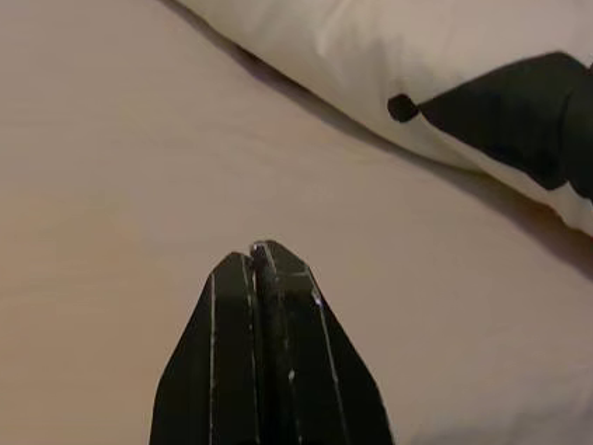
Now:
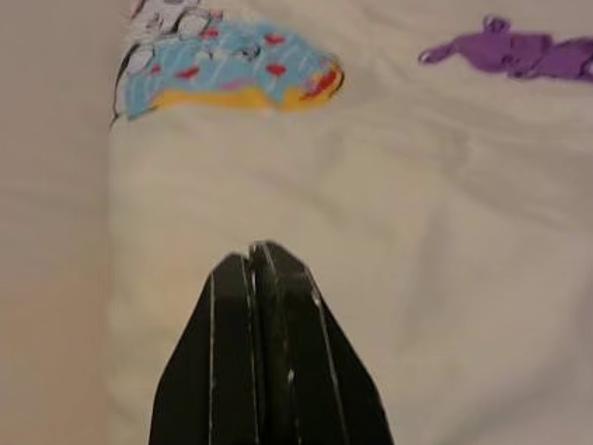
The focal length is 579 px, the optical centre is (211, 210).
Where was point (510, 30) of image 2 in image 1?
out of view
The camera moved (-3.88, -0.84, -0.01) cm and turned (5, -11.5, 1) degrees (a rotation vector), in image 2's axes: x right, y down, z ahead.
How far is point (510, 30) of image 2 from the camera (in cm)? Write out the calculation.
Match in image 1: out of view, so can't triangulate
Depth by eye ≈ 39.8 cm
